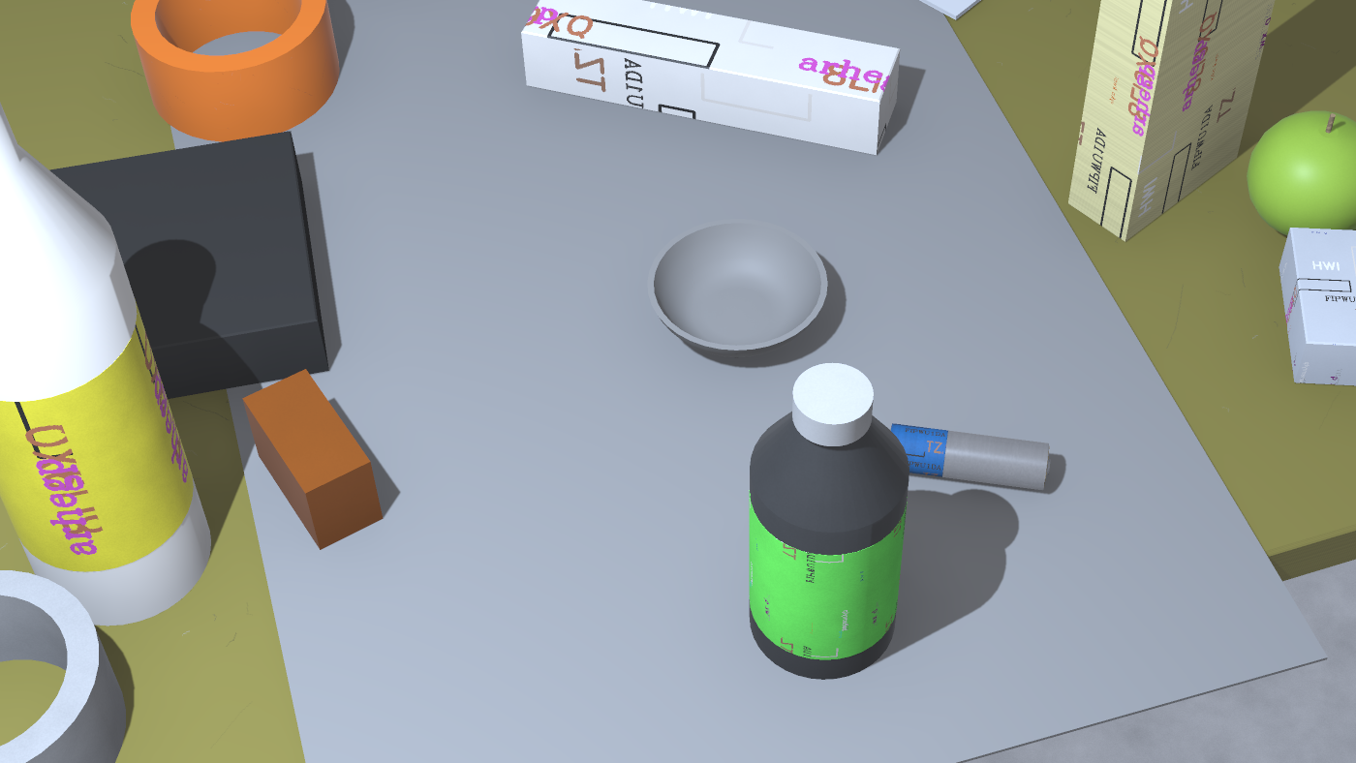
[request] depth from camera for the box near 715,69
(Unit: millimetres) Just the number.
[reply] 1071
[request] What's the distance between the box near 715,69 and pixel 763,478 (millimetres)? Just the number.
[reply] 327
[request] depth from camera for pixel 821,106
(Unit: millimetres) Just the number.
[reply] 1066
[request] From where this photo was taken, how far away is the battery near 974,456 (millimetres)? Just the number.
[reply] 928
